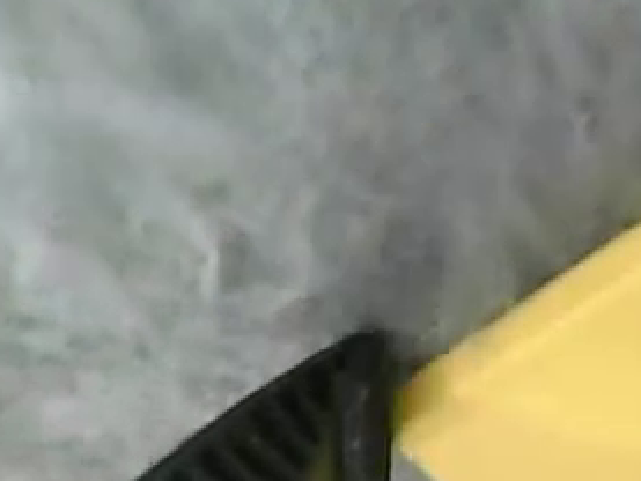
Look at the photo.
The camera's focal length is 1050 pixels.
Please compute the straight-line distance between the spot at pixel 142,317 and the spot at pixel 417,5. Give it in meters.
approx 0.049 m
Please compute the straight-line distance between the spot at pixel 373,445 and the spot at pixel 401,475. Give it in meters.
approx 0.020 m
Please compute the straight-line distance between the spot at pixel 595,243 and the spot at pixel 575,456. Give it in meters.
approx 0.024 m
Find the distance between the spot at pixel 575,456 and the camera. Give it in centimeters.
I'd estimate 11.4 cm.
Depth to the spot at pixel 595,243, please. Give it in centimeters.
That's 10.8 cm.
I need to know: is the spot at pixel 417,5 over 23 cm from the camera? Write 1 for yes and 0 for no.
0
